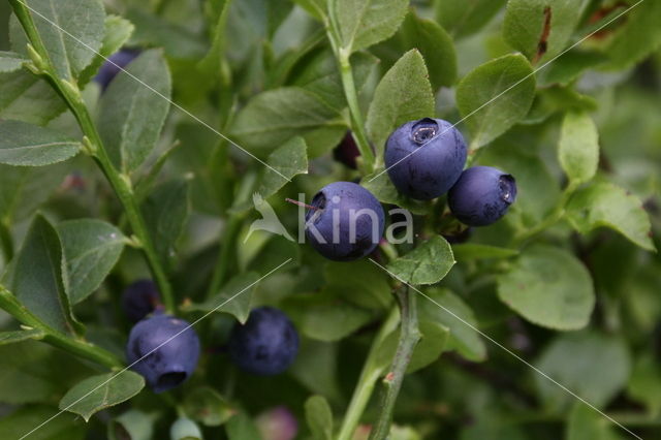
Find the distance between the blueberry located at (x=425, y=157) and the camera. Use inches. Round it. 4 inches
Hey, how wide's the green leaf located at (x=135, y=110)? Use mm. 7 millimeters
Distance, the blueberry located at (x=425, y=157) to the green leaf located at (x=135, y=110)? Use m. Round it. 0.04 meters
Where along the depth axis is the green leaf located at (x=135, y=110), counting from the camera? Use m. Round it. 0.13 meters
